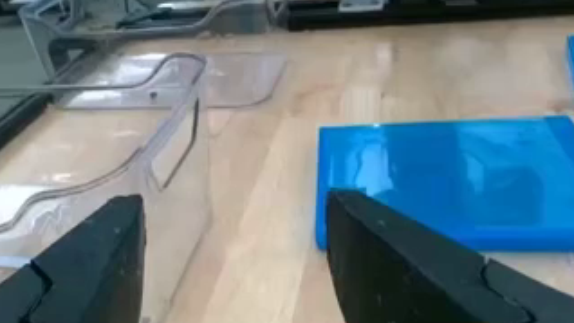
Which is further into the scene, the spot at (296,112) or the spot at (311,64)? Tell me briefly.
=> The spot at (311,64), I'd say.
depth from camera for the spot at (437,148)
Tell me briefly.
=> Depth: 16.7 inches.
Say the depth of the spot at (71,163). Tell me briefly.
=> I'd estimate 19.0 inches.
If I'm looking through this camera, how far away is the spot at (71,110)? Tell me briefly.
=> I'd say 23.0 inches.
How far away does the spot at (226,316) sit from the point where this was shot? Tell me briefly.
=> The depth is 12.6 inches.
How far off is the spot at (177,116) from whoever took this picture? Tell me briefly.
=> It's 12.2 inches away.
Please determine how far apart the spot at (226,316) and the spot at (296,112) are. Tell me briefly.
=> Best guess: 9.6 inches.
